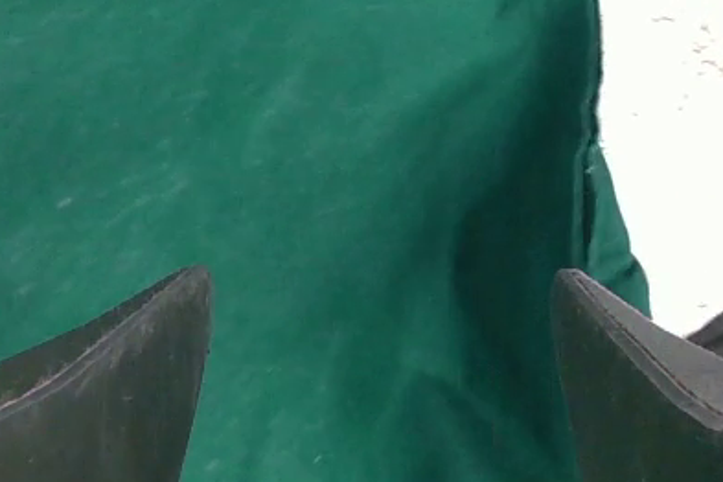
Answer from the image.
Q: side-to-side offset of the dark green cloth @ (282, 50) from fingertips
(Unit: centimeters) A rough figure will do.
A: left by 4 cm
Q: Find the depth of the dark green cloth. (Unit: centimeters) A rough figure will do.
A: 25 cm
